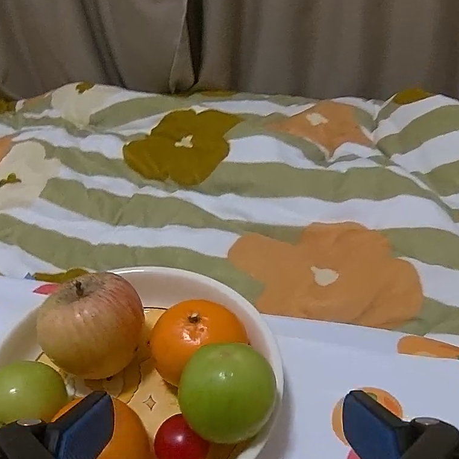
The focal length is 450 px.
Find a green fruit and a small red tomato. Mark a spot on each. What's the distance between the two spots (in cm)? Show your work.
Green fruit: at (226, 390), depth ≈ 22.0 cm
Small red tomato: at (179, 447), depth ≈ 23.9 cm
Offset across the image ≈ 4.5 cm
Depth offset = 23.9 − 22.0 = 1.9 cm
Straight-line distance = √(offset across the image² + depth offset²) = √(4.5² + 1.9²) = 4.9 cm
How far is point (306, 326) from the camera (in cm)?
35.5
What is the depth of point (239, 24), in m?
1.09
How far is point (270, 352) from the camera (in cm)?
27.7
